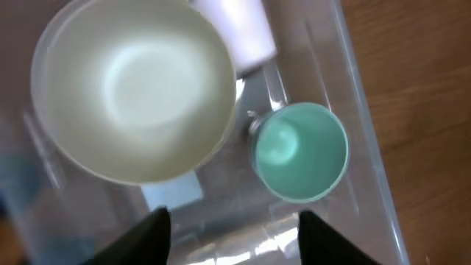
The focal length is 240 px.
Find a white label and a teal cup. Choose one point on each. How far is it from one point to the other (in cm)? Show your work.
White label: at (171, 195), depth ≈ 30.9 cm
Teal cup: at (302, 150), depth ≈ 27.3 cm
Gap in the image plane ≈ 17.0 cm
Depth gap = 30.9 − 27.3 = 3.6 cm
Straight-line distance = √(gap in the image plane² + depth gap²) = √(17.0² + 3.6²) = 17.4 cm
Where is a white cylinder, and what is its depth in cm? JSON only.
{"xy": [239, 29], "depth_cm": 23.1}
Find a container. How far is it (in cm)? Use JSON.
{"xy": [362, 103], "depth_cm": 31.9}
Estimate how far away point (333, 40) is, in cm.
30.8
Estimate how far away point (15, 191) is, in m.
0.297
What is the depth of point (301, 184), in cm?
23.7
